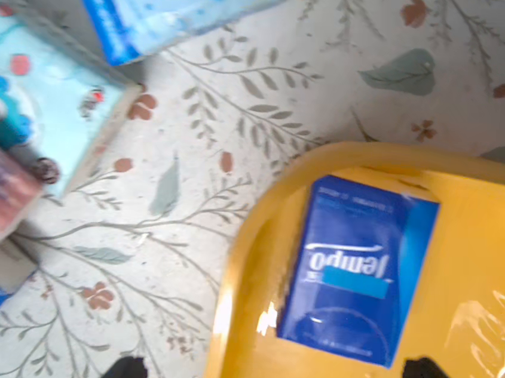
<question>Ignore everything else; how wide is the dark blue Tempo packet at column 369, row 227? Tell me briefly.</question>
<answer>The width of the dark blue Tempo packet at column 369, row 227 is 2 inches.</answer>
